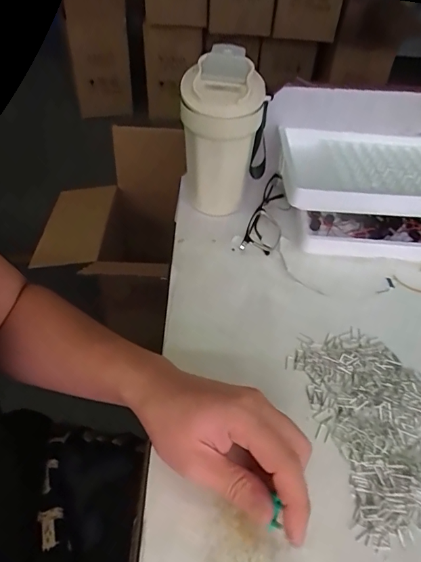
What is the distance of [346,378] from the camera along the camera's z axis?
38.4cm

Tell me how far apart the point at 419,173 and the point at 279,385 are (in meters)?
0.304

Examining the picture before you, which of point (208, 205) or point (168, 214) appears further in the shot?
point (168, 214)

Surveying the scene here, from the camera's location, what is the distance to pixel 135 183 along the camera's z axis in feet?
3.290

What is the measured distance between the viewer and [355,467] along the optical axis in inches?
13.02

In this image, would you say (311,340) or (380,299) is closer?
(311,340)

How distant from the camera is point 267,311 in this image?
435mm

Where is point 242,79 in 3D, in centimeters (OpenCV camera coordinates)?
(3.2, -20.1, 42.6)

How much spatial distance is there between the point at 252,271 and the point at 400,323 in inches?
6.32

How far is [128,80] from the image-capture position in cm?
212.4

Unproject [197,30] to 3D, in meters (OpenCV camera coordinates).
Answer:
(-0.057, -1.085, 1.853)

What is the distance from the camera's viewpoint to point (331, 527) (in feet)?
0.975

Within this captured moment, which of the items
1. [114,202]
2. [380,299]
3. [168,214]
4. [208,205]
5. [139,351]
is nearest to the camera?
[139,351]

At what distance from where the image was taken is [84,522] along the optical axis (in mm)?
378

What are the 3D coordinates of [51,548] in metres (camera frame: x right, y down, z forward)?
(-0.132, 0.223, 0.356)

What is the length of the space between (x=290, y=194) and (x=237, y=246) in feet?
0.294

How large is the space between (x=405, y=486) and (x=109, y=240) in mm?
924

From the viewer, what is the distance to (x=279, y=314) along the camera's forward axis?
0.434 metres

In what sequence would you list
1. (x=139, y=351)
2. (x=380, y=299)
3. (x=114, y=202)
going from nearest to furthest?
(x=139, y=351) → (x=380, y=299) → (x=114, y=202)

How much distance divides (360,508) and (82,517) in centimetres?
23.8

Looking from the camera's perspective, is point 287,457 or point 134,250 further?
point 134,250

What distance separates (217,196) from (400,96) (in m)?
0.276

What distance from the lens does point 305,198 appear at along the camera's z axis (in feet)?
1.393
